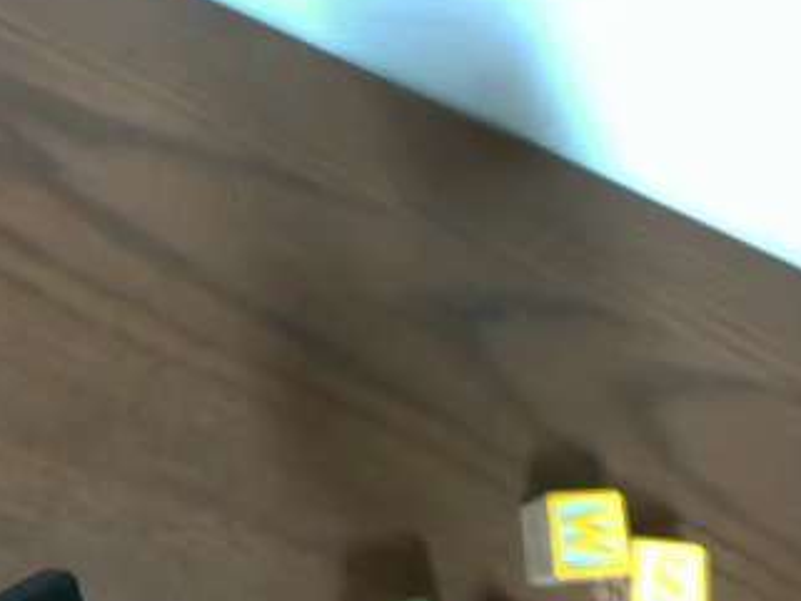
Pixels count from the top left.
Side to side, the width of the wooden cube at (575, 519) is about 3.8 cm.
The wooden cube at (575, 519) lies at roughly 29.4 cm from the camera.
